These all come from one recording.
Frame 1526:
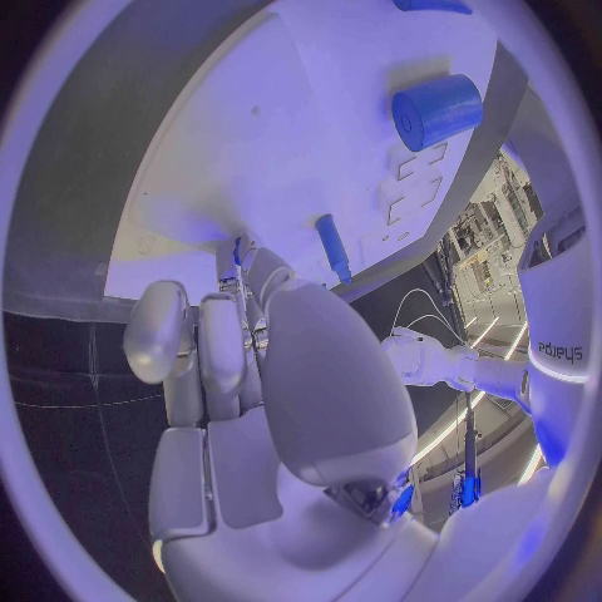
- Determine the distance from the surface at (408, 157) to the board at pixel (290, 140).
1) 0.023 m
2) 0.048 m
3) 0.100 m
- 3)
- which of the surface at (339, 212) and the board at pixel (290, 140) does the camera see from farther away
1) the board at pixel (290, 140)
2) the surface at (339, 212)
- 2)
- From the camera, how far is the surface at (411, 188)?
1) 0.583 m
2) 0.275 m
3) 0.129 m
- 3)
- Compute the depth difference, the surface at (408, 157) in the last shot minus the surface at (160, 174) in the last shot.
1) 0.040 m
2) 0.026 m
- 1)
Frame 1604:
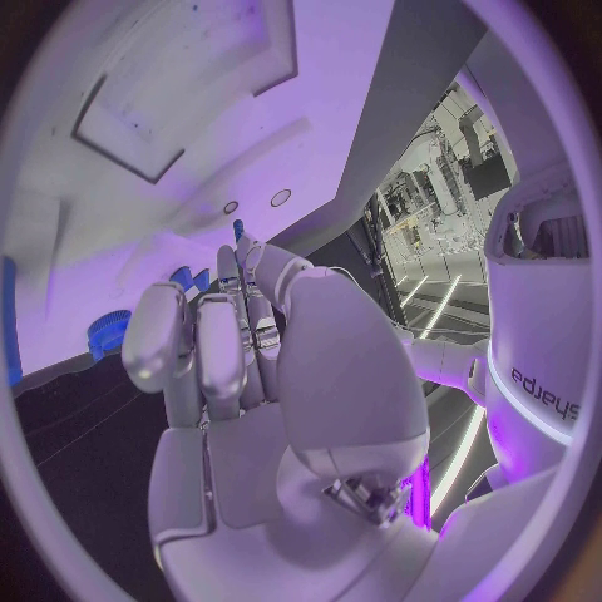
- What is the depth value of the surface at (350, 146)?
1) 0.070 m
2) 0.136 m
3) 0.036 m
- 2)
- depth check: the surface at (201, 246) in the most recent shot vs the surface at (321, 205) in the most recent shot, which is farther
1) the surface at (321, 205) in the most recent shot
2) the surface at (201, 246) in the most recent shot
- 1)
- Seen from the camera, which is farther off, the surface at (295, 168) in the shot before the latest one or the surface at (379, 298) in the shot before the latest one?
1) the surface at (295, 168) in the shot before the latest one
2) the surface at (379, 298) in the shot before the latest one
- 2)
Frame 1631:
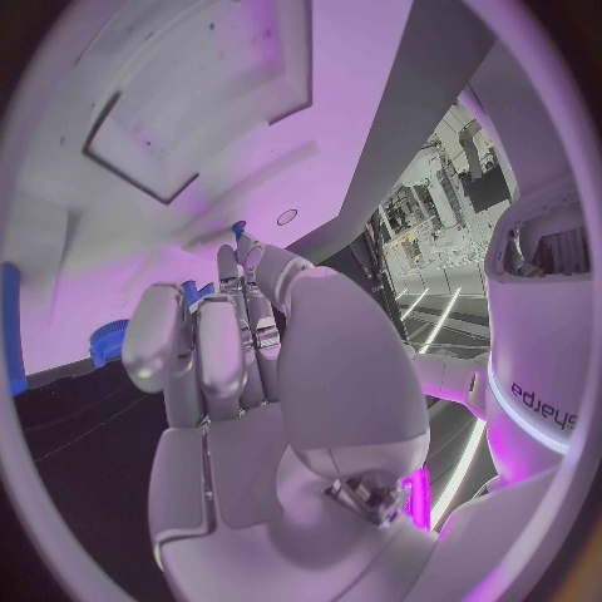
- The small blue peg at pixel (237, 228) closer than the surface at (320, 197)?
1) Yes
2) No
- 1)
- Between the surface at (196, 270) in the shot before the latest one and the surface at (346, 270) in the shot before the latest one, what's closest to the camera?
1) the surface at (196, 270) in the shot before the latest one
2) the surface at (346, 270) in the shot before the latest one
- 1)
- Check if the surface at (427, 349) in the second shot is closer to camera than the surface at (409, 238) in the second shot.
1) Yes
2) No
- 1)
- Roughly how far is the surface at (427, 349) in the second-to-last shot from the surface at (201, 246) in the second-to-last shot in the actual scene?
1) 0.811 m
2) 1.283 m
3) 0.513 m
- 3)
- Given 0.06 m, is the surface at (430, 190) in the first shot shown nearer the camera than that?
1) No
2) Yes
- 1)
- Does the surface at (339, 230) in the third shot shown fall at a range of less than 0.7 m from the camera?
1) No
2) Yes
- 2)
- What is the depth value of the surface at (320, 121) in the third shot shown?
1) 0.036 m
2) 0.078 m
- 2)
